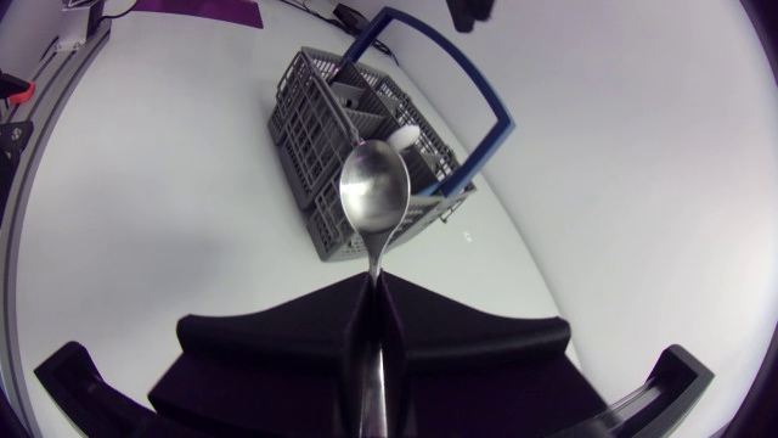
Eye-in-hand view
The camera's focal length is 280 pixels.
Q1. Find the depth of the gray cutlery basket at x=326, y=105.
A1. Roughly 24.0 centimetres.

